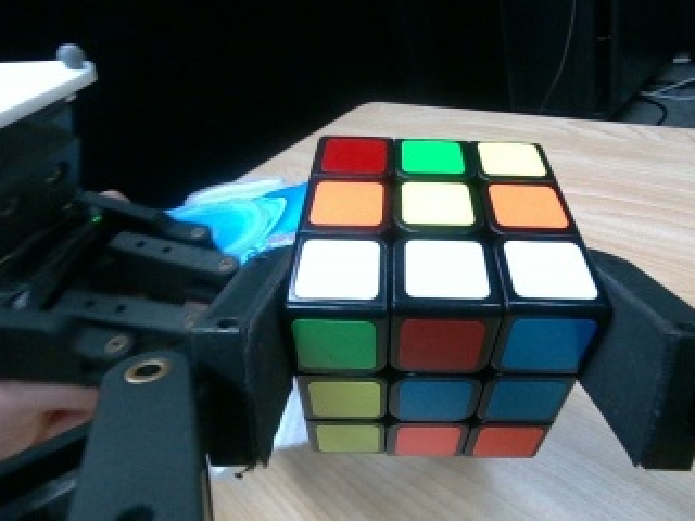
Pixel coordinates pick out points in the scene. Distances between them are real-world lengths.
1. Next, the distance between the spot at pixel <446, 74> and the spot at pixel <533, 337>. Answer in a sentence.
A string stretched from the spot at pixel <446, 74> to the spot at pixel <533, 337> would measure 1526 mm.
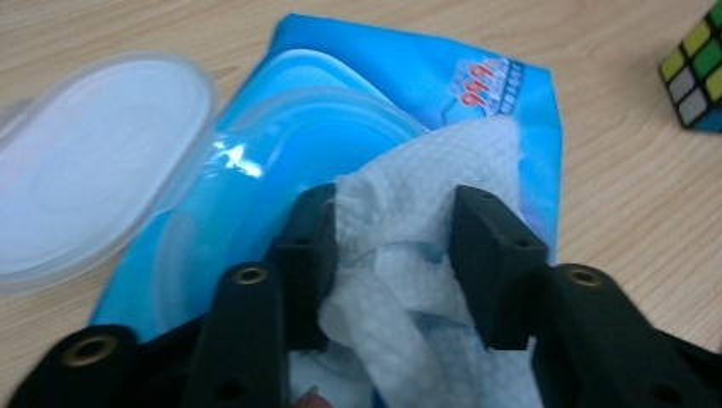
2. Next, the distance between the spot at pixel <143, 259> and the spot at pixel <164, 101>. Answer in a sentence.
A string stretched from the spot at pixel <143, 259> to the spot at pixel <164, 101> would measure 137 mm.
